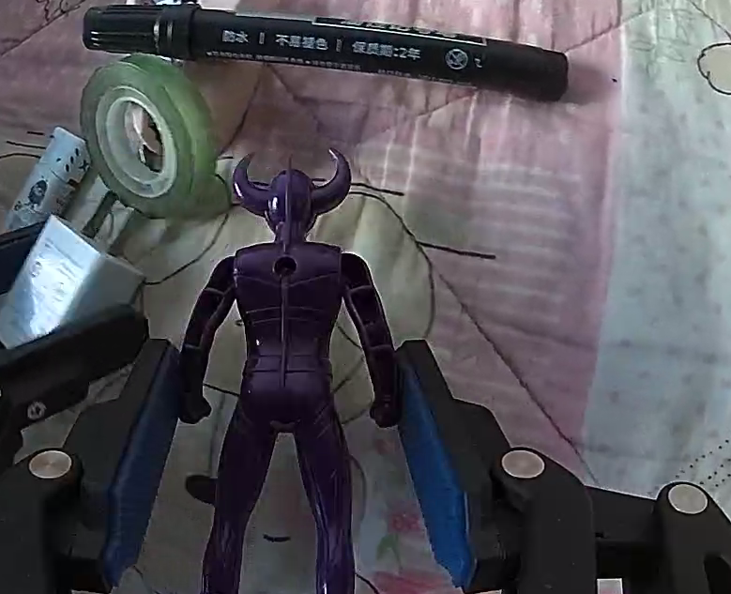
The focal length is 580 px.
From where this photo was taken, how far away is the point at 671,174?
13.5 cm.
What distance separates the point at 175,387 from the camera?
11.0 cm.
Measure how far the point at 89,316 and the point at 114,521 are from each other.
7.9 cm.
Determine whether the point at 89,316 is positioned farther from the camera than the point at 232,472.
Yes.
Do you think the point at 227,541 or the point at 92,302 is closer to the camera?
The point at 227,541.
